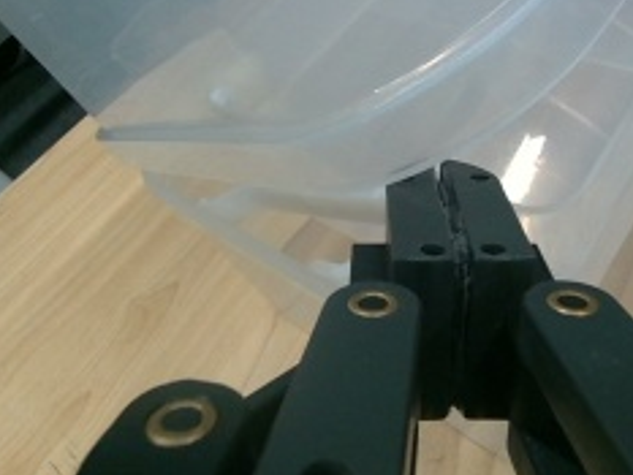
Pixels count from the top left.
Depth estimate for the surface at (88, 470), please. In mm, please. 57 millimeters.
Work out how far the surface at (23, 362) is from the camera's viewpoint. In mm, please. 332 millimeters.
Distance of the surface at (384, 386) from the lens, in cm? 6.2 centimeters.
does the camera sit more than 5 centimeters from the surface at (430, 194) Yes.
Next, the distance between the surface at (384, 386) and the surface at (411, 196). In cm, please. 5.3 centimeters.
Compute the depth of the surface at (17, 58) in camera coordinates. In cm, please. 197.7 centimeters.
